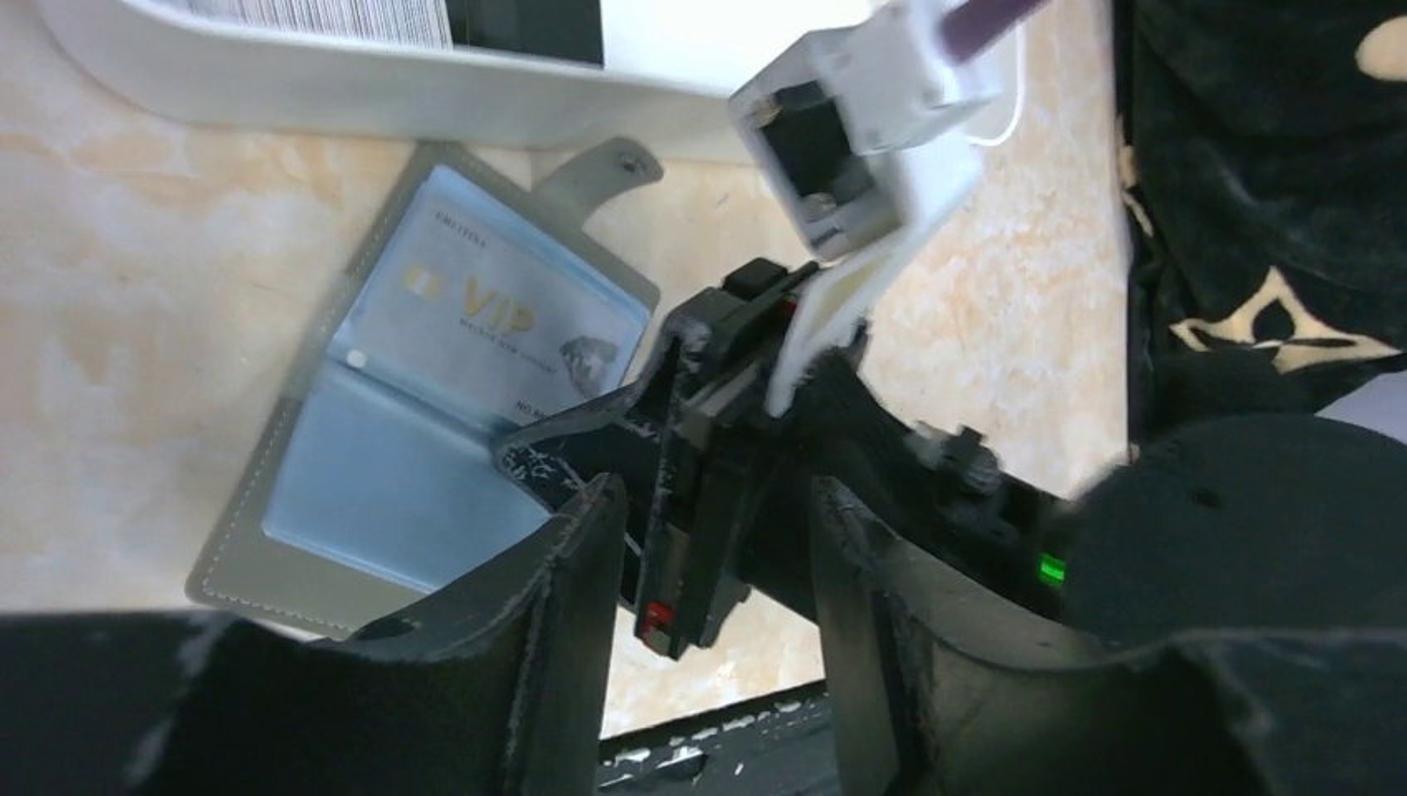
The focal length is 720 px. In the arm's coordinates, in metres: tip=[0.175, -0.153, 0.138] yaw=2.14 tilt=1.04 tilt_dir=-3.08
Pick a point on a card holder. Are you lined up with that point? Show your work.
Card holder: pixel (382, 481)
Where the gripper would land if it went straight down: (715, 490)
Error right in the picture ≈ -0.033 m
Error up in the picture ≈ -0.010 m
Picture right, in the arm's axes = (cos(yaw), sin(yaw)) = (cos(2.14), sin(2.14)) = (-0.539, 0.842)
Picture up, in the arm's axes = (-sin(yaw), cos(yaw)) = (-0.842, -0.539)
Move = error right × picture right + error up × picture up = -0.033 × (-0.539, 0.842) + (-0.010) × (-0.842, -0.539) = (0.026, -0.022) m
New position = tip + move = (0.175, -0.153) + (0.026, -0.022) = (0.201, -0.175) m
Length of the move = √(0.026² + (-0.022)²) = 0.034 m
Lined up (within 0.02 m)? 0.034 ≥ 0.02, so no
